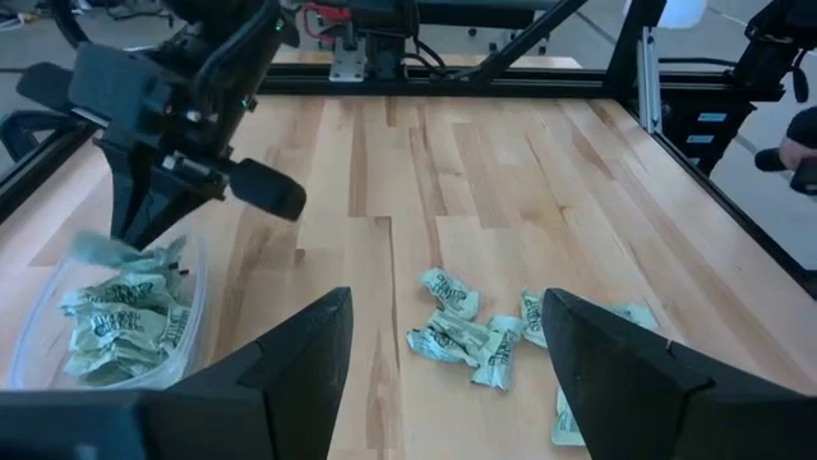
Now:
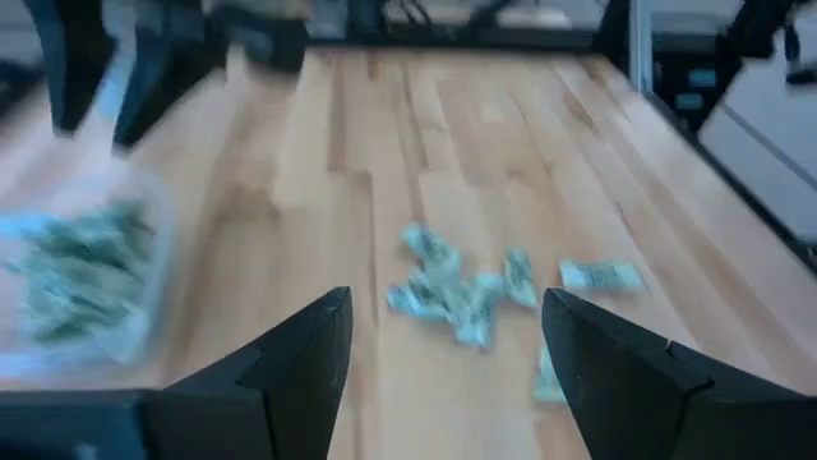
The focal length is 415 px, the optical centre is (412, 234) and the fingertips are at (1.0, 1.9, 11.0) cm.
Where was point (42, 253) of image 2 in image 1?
[89, 298]
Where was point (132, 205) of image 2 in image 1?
[170, 251]
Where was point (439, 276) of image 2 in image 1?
[458, 318]
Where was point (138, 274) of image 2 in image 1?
[176, 317]
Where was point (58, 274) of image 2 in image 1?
[103, 317]
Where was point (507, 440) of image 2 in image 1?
out of view
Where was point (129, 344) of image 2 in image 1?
[167, 382]
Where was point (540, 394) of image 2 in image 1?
[559, 438]
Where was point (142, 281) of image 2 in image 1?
[180, 324]
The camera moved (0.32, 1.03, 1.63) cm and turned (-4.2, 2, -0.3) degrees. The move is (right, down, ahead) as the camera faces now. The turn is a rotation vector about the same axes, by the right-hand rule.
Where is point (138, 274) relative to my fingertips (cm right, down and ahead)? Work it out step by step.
Same point in image 1: (176, 317)
Lens distortion: small
Without the rotation = (176, 317) rotated by (4.2, -2, 0.3) degrees = (159, 286)
Parallax in x = 159 - 138 = 21 px
Pixels from centre = 159 - 412 = -253 px
Depth = (focal length * move right - pixels from centre * move ahead) / parallax = (415 * 0.32 - (-253) * 1.63) / 21 = (132.8 - (-412.39)) / 21 = 545.19 / 21 = 26.0 cm
Right of the camera ~ -17.4 cm
Down from the camera ~ 2.5 cm
From the fingertips = (right, down, depth) - fingertips = (-17.4, 2.5, 26.0) - (1.0, 1.9, 11.0) = (-18.4, 0.6, 15.0) cm
Would closing now pinch that exact spot? no
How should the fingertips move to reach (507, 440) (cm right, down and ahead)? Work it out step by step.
Same point in image 1: out of view, so can't triangulate
Estimated depth ~ 23.2 cm
Right of the camera = (x - centre x) * depth / focal length = (507 - 412) * 23.2 / 415 = 5.3 cm
Down from the camera = (y - centre y) * depth / focal length = (440 - 234) * 23.2 / 415 = 11.5 cm
From the fingertips = (right, down, depth) - fingertips = (5.3, 11.5, 23.2) - (1.0, 1.9, 11.0) = (4.3, 9.6, 12.2) cm
Would closing now pinch that exact spot? no
